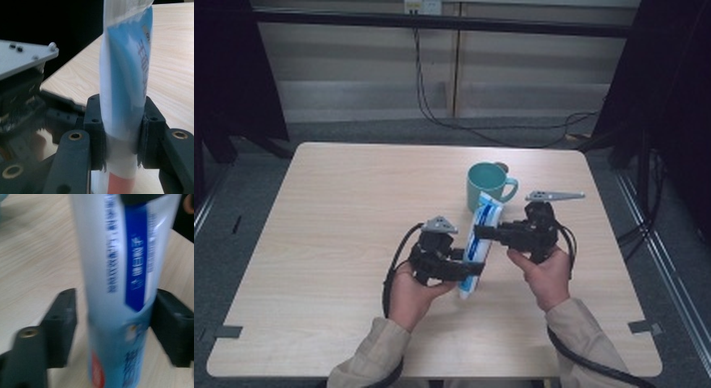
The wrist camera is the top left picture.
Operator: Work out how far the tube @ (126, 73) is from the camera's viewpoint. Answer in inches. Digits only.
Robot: 2.5
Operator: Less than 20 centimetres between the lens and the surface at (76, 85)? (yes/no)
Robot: No.
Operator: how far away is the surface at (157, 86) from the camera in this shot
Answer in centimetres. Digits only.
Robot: 30.2
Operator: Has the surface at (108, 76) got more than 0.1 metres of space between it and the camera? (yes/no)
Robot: No.
